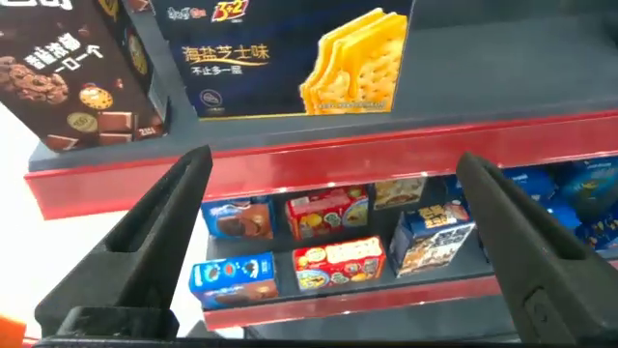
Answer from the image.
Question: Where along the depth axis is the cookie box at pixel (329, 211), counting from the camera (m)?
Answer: 0.566

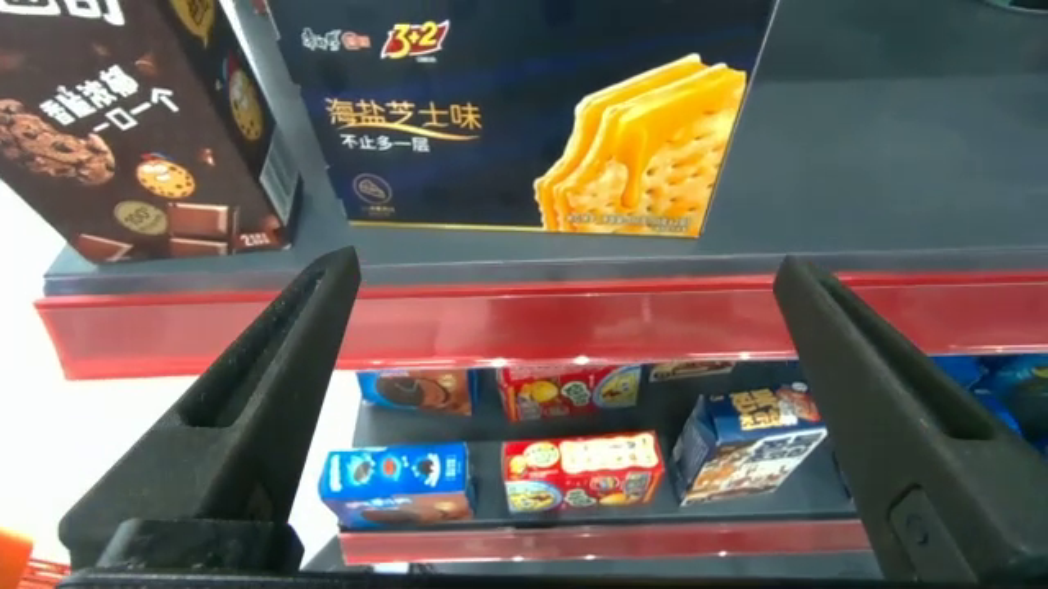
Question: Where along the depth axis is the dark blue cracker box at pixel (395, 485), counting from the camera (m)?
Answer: 0.474

